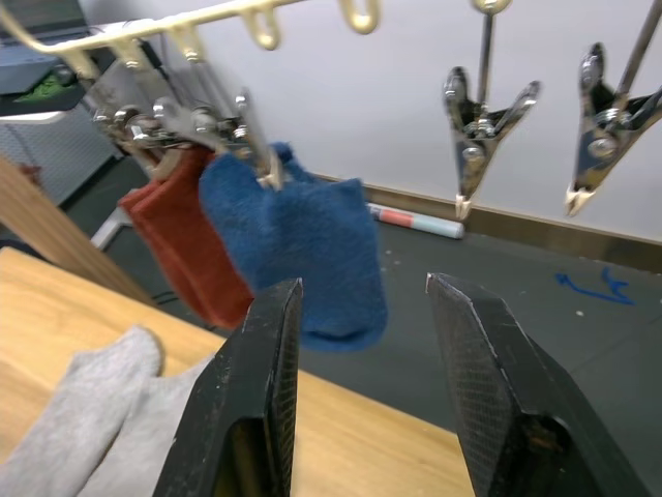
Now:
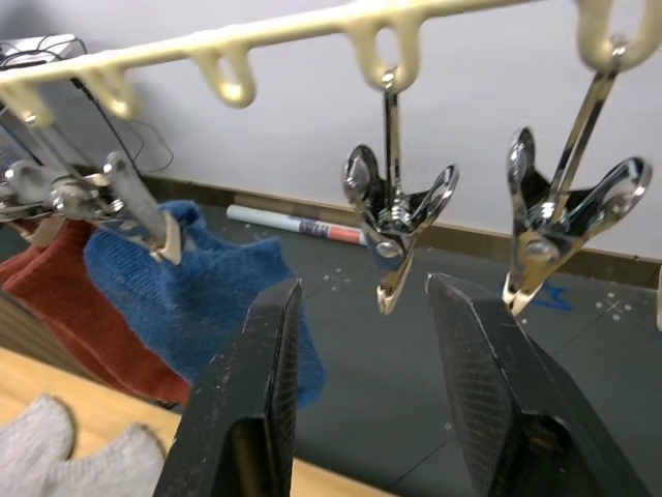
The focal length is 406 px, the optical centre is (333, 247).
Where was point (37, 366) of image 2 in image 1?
[130, 302]
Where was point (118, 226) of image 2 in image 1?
[237, 150]
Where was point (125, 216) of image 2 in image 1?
[244, 143]
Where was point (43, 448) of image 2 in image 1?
[138, 367]
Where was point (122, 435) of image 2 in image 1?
[202, 361]
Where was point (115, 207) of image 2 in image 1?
[237, 134]
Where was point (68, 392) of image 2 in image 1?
[156, 325]
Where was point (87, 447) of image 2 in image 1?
[173, 369]
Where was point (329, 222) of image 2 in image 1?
[381, 205]
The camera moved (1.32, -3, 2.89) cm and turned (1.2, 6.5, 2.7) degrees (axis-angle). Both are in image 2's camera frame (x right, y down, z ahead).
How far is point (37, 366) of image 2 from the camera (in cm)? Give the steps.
In image 1: (130, 302)
Lens distortion: small
With the camera's turn undone = (130, 302) rotated by (-1.2, -6.5, -2.7) degrees = (71, 326)
Parallax in y = 326 - 366 = -40 px
Pixels from centre = 326 - 247 = 79 px
Depth = (focal length * move down - pixels from centre * move ahead) / parallax = (406 * (-3) - 79 * 2.89) / (-40) = (-1218 - 228.31) / (-40) = -1446.31 / (-40) = 36.2 cm
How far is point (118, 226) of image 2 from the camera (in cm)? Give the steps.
In image 1: (237, 150)
Lens distortion: small
With the camera's turn undone = (237, 150) rotated by (-1.2, -6.5, -2.7) degrees = (183, 162)
Parallax in x = 183 - 118 = 65 px
Pixels from centre = 183 - 333 = -150 px
Depth = (focal length * move right - pixels from centre * move ahead) / parallax = (406 * 1.32 - (-150) * 2.89) / 65 = (535.92 - (-433.5)) / 65 = 969.42 / 65 = 14.9 cm
